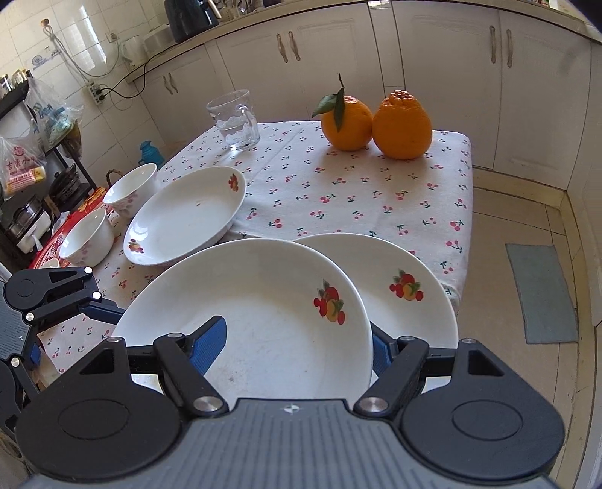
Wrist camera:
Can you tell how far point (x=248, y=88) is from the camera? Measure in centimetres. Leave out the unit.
119.5

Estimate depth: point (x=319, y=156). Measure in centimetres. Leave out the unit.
39.2

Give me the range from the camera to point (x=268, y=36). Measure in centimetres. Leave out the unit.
92.0

